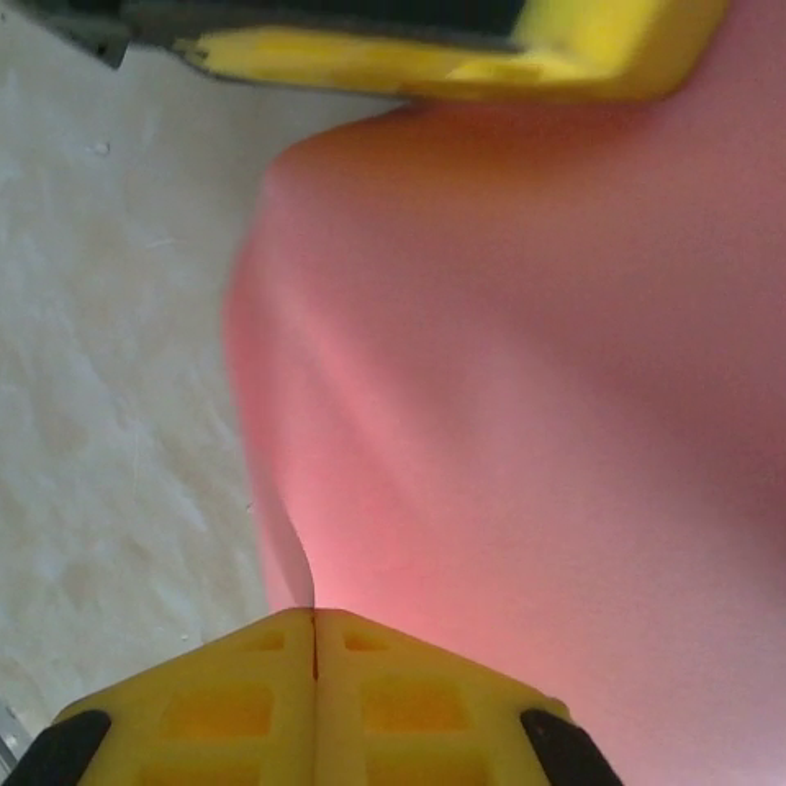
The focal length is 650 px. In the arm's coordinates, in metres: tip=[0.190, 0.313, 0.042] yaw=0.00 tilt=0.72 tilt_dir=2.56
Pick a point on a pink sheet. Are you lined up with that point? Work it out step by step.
Pink sheet: at (531, 334)
Spot straight below the gripper: (416, 576)
Gap right in the picture: about 0.021 m
Gap up in the picture: about 0.044 m
Picture right, in the arm's axes = (cos(yaw), sin(yaw)) = (cos(0.00), sin(0.00)) = (1.000, 0.000)
Picture up, in the arm's axes = (-sin(yaw), cos(yaw)) = (0.000, 1.000)
Move = gap right * picture right + gap up * picture up = 0.021 * (1.000, 0.000) + 0.044 * (0.000, 1.000) = (0.021, 0.044) m
Goal = tip + move = (0.190, 0.313) + (0.021, 0.044) = (0.211, 0.357) m
Length of the move = sqrt(0.021^2 + 0.044^2) = 0.049 m
Lined up (within 0.02 m)? 0.049 >= 0.02, so no
